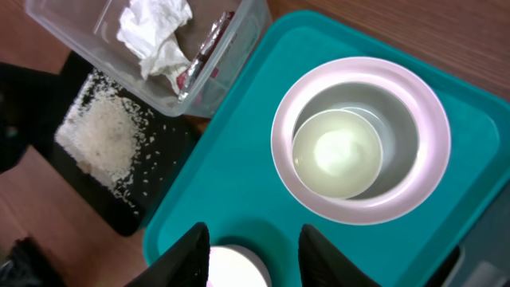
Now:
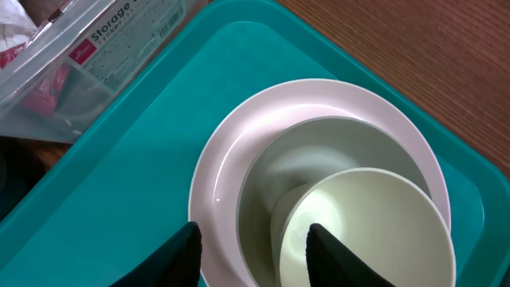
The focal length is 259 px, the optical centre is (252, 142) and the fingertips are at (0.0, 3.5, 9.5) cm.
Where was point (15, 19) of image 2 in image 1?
[180, 59]
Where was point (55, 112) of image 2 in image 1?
[202, 102]
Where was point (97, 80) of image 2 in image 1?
[219, 83]
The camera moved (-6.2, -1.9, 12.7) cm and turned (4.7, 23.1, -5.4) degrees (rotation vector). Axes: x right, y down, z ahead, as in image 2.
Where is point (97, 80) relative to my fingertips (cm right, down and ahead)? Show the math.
Same point in image 1: (219, 83)
Lens distortion: small, but the point shifts too little to triangulate reliably
Depth by eye ≈ 15.3 cm
Right of the camera = (x − centre x) × depth / focal length = (97 − 252) × 15.3 / 259 = -9.2 cm
Down from the camera = (y − centre y) × depth / focal length = (80 − 142) × 15.3 / 259 = -3.7 cm
From the fingertips = (right, down, depth) − fingertips = (-9.2, -3.7, 15.3) − (0.0, 3.5, 9.5) = (-9.2, -7.2, 5.8) cm
Between the fingers? no
